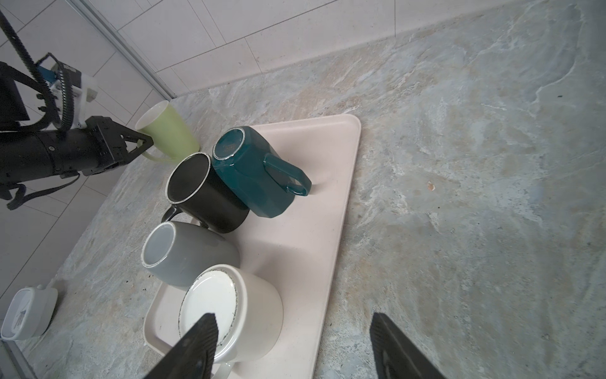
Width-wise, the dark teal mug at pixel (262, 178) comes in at 7.4 cm.
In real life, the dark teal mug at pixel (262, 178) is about 12.8 cm long.
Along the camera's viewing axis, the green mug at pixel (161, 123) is 42.4 cm out.
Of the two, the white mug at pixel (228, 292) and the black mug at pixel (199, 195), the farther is the black mug.
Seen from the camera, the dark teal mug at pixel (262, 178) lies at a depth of 27.0 cm.
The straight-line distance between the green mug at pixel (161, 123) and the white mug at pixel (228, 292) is 37.5 cm.
